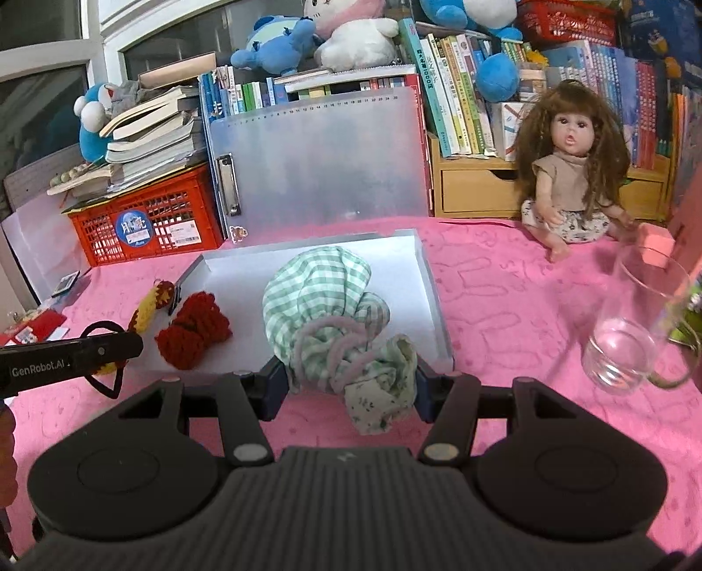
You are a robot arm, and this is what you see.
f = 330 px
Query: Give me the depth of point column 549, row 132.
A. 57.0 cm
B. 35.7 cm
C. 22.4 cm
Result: B
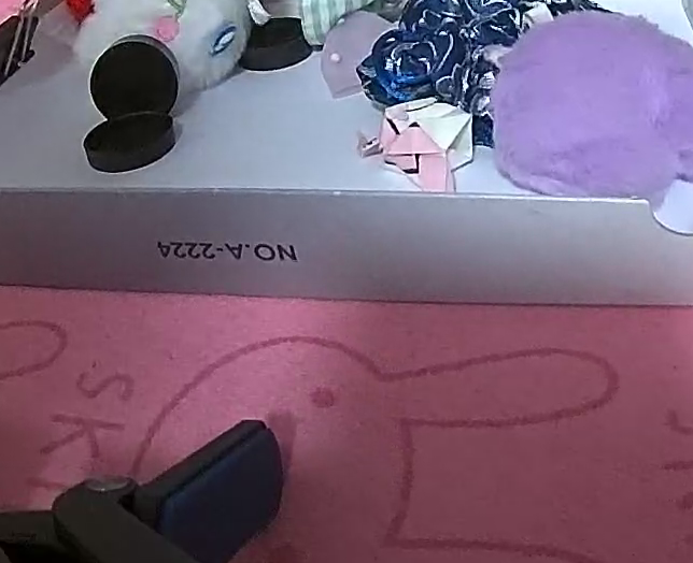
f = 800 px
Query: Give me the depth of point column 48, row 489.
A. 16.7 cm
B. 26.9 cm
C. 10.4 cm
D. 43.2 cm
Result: A
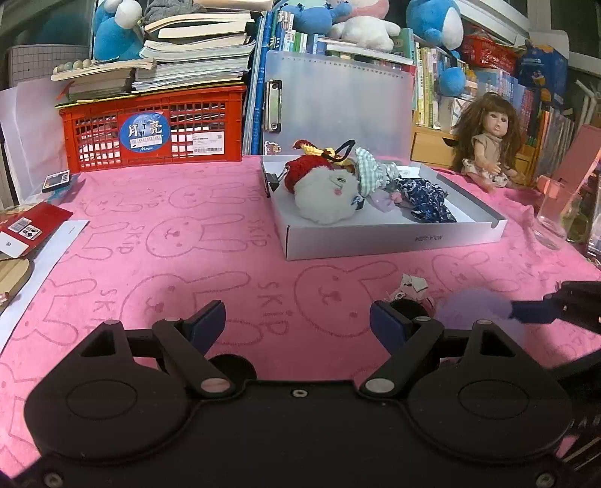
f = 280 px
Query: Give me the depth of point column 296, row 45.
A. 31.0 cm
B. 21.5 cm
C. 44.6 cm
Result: C
